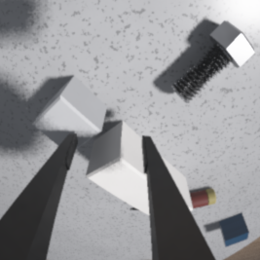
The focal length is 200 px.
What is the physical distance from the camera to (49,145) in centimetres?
16.4

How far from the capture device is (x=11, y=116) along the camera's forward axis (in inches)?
5.81

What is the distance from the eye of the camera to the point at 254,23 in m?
0.100

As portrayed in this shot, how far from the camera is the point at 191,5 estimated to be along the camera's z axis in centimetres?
9.6

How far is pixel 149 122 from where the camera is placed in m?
0.146

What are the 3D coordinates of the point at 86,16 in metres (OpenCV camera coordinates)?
(-0.026, -0.065, 0.102)

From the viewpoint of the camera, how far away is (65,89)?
0.107 m

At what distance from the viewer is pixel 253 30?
103 millimetres

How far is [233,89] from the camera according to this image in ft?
0.424

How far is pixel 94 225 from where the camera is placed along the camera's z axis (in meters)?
0.251
